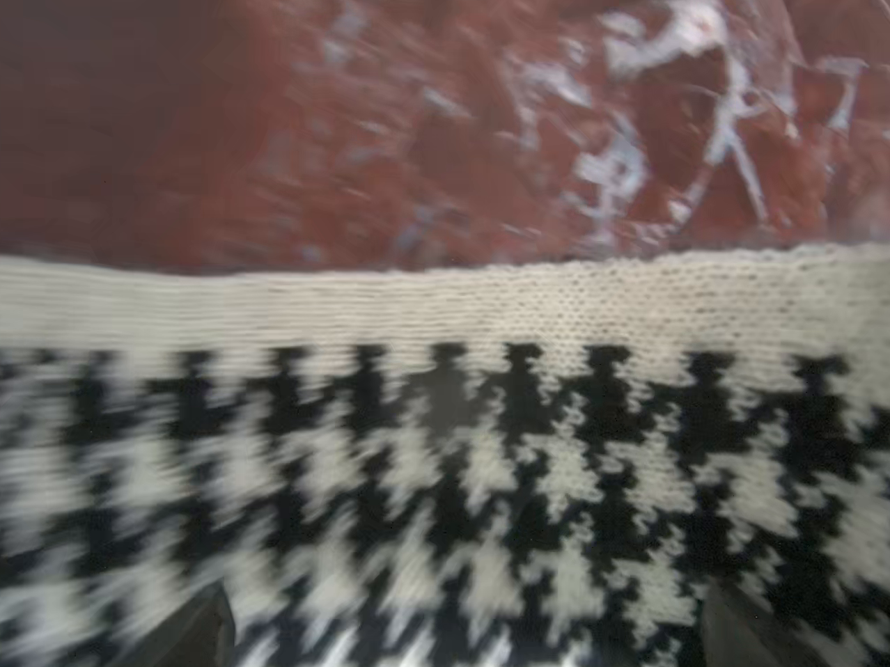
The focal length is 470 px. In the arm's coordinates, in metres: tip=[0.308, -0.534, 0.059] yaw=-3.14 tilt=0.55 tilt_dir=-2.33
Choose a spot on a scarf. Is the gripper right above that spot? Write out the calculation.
Scarf: at (525, 507)
Spot straight below the gripper: (408, 521)
Gap right in the picture: about 0.025 m
Gap up in the picture: about 0.009 m
Picture right, in the arm's axes = (cos(yaw), sin(yaw)) = (cos(-3.14), sin(-3.14)) = (-1.000, -0.002)
Picture up, in the arm's axes = (-sin(yaw), cos(yaw)) = (0.002, -1.000)
Move = gap right * picture right + gap up * picture up = 0.025 * (-1.000, -0.002) + 0.009 * (0.002, -1.000) = (-0.025, -0.009) m
Target = tip + move = (0.308, -0.534) + (-0.025, -0.009) = (0.283, -0.543) m
Length of the move = sqrt((-0.025)^2 + (-0.009)^2) = 0.027 m
Lined up (within 0.02 m)? 0.027 >= 0.02, so no
